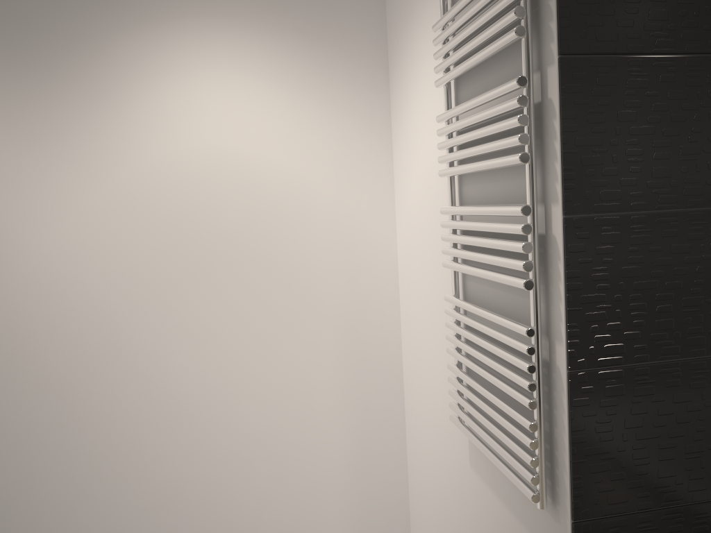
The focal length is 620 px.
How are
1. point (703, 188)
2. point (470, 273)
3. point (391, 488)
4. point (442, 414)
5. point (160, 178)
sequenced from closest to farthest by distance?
point (703, 188)
point (470, 273)
point (442, 414)
point (160, 178)
point (391, 488)

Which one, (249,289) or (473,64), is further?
(249,289)

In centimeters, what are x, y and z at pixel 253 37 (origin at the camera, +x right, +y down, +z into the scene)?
(-35, -72, 213)

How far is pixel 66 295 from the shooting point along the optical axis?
2063 mm

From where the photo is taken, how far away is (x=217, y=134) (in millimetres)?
2124

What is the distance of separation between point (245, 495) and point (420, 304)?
3.13ft

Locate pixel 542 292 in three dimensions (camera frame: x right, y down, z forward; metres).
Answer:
(0.36, 0.09, 1.18)

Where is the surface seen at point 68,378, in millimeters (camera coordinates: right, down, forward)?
(-970, 447, 2080)

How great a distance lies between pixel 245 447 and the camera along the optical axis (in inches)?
86.7

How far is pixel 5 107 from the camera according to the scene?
1997mm

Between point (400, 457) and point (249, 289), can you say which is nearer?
point (249, 289)

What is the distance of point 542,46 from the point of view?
1.12m

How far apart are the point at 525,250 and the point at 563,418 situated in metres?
0.32

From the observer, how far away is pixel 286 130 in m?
2.17

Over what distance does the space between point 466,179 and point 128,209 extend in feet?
3.87

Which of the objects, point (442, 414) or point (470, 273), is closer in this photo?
point (470, 273)

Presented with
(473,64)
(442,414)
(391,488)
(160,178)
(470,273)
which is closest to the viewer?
(473,64)

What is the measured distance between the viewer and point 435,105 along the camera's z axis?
173 centimetres

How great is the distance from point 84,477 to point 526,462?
1605mm

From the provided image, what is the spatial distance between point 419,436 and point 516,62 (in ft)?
4.50

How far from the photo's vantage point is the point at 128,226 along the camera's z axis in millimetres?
2088

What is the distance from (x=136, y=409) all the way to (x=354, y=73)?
140 centimetres

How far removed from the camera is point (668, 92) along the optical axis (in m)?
1.11
